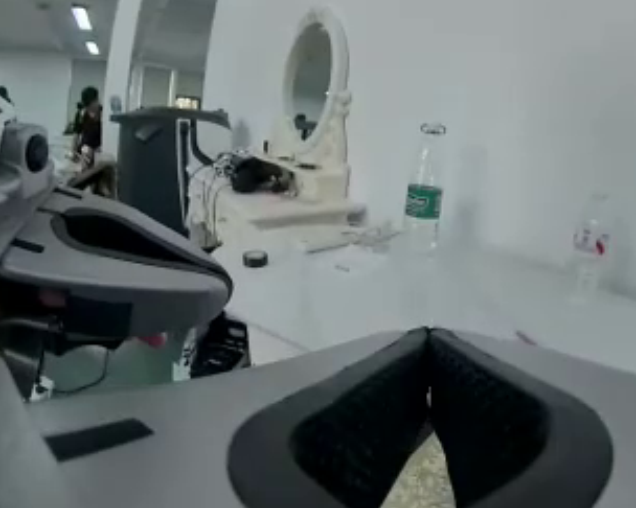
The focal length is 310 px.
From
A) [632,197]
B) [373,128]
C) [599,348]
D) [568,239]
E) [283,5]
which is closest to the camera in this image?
[599,348]

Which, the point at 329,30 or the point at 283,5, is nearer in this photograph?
the point at 329,30

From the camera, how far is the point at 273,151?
169.4cm

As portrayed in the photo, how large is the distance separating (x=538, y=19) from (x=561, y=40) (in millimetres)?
90

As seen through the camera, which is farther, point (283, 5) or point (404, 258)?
point (283, 5)

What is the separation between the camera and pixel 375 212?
114.2cm

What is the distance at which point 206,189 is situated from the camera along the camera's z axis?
1365 millimetres

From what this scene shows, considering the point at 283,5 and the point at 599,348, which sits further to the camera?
the point at 283,5

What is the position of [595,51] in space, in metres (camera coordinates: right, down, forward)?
(0.579, -0.434, 0.411)

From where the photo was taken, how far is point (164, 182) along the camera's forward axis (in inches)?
72.04

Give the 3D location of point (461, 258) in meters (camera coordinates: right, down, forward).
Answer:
(0.333, 0.020, 0.705)

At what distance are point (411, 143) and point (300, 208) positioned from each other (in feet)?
1.400

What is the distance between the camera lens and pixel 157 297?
15.1 centimetres

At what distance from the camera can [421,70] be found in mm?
843

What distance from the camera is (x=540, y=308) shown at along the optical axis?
1.534ft

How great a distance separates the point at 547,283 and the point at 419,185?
0.366m

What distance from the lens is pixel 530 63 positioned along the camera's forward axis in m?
0.552

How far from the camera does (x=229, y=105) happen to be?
2.384 meters

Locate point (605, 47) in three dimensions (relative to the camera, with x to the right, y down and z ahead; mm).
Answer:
(593, -436, 389)

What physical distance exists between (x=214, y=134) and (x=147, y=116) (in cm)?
39.9

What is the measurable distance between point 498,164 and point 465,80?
26.8 cm

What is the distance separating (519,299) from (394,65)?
865 mm

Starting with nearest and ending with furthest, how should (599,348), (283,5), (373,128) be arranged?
1. (599,348)
2. (373,128)
3. (283,5)
